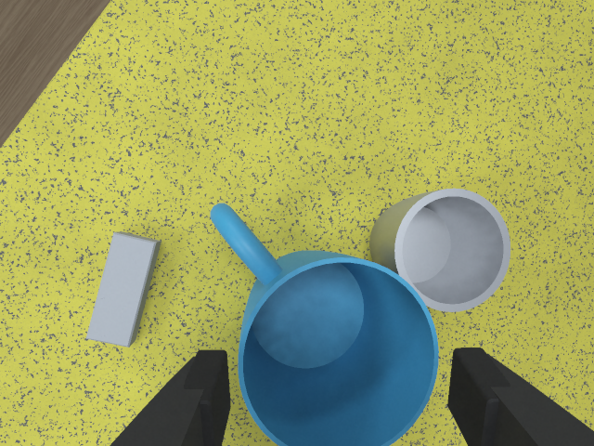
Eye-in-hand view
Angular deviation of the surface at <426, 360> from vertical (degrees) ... 0
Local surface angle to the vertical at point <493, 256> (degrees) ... 1
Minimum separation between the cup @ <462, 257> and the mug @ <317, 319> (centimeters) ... 0.5
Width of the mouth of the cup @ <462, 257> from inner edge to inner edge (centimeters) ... 5.0
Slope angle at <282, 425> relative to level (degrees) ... 89
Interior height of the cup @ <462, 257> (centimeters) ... 4.2
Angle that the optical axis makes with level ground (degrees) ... 82
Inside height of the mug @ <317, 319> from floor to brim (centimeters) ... 7.7
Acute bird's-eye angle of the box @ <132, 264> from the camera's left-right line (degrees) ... 76
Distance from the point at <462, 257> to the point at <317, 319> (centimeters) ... 8.7
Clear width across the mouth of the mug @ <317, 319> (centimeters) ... 7.2
